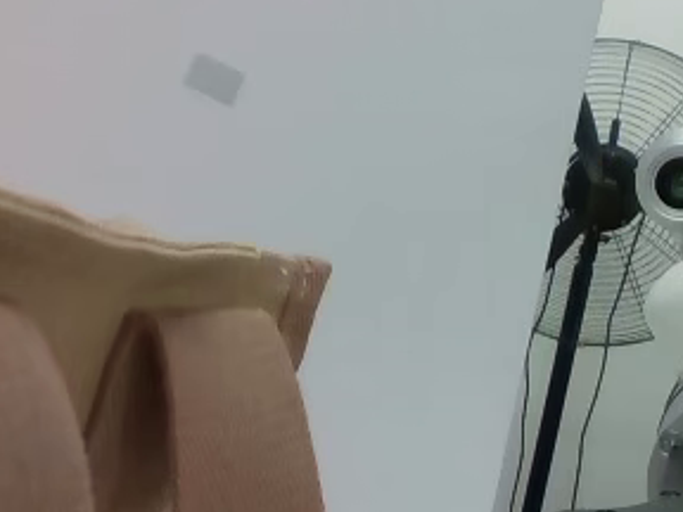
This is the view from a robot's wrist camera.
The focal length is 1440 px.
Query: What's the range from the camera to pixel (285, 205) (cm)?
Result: 82.5 cm
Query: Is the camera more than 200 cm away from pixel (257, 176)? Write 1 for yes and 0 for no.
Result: 0
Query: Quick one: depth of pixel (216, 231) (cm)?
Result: 83.1 cm
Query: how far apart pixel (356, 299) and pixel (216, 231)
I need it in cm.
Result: 8.8 cm
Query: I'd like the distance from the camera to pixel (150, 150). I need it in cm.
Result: 83.0 cm
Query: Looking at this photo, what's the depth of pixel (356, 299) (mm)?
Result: 828 mm
